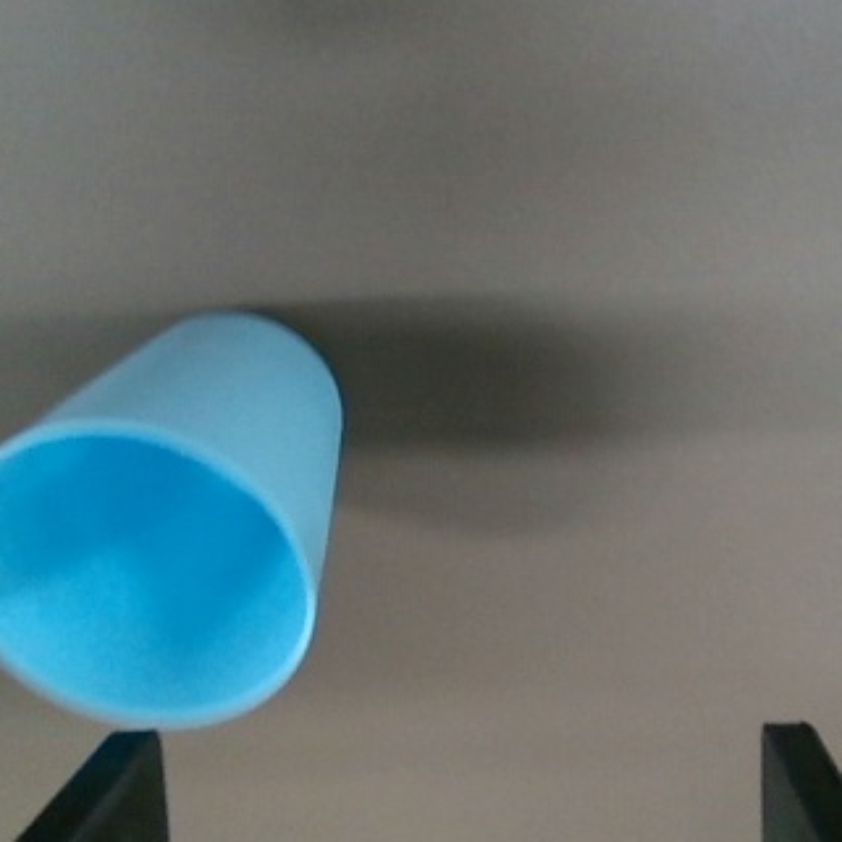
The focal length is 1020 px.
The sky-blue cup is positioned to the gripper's left.
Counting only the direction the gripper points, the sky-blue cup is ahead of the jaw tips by 91 mm.
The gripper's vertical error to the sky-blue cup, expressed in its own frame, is 4 mm up.
